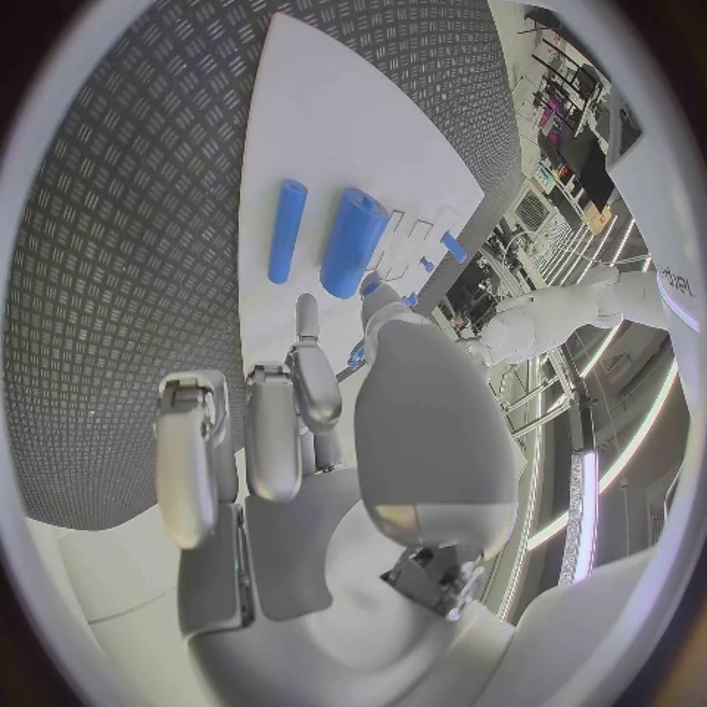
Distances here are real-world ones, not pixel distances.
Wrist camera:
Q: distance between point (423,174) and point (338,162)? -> Approximately 9.8 centimeters.
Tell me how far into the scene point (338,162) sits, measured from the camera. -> Approximately 9.9 centimeters.
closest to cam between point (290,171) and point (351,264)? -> Point (290,171).
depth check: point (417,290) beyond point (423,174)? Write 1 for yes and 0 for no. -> 1
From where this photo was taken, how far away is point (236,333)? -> Approximately 15.0 centimeters.
